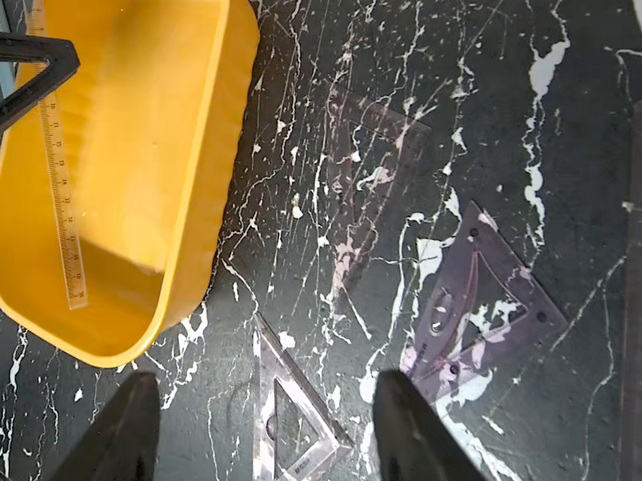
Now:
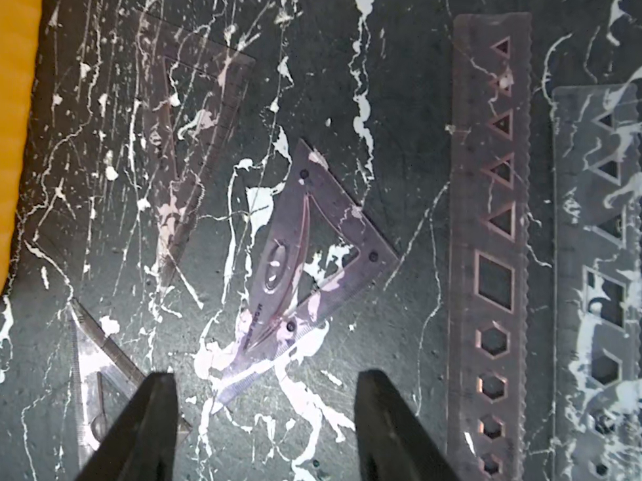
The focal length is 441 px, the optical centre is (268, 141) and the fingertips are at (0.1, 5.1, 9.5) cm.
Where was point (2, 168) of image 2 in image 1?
[217, 199]
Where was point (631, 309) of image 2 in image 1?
out of view
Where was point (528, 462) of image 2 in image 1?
out of view
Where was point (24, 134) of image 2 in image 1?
[231, 173]
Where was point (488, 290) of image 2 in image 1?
out of view
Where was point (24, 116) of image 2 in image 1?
[233, 160]
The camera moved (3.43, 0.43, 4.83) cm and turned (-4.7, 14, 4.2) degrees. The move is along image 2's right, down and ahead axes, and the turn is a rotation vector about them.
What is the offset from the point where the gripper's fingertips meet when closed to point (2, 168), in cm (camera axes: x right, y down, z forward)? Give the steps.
Same point in image 1: (217, 199)
Lens distortion: small
Without the rotation = (217, 199) rotated by (4.7, -14, -4.2) degrees = (107, 173)
Parallax in x = 107 - 2 = 105 px
Pixels from centre = 107 - 268 = -161 px
Depth = (focal length × move right - pixels from centre × move ahead) / parallax = (441 × 3.43 - (-161) × 4.83) / 105 = (1512.63 - (-777.63)) / 105 = 2290.26 / 105 = 21.8 cm
Right of the camera = (x - centre x) × depth / focal length = (2 - 268) × 21.8 / 441 = -13.1 cm
Down from the camera = (y - centre y) × depth / focal length = (168 - 141) × 21.8 / 441 = 1.3 cm
From the fingertips = (right, down, depth) - fingertips = (-13.1, 1.3, 21.8) - (0.1, 5.1, 9.5) = (-13.2, -3.8, 12.3) cm
Between the fingers? no
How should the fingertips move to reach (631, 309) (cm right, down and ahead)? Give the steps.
Same point in image 1: out of view, so can't triangulate
Depth by eye ≈ 17.9 cm
Right of the camera ≈ 14.8 cm
Down from the camera ≈ 6.4 cm
From the fingertips = (right, down, depth) - fingertips = (14.8, 6.4, 17.9) - (0.1, 5.1, 9.5) = (14.7, 1.3, 8.4) cm
Between the fingers? no
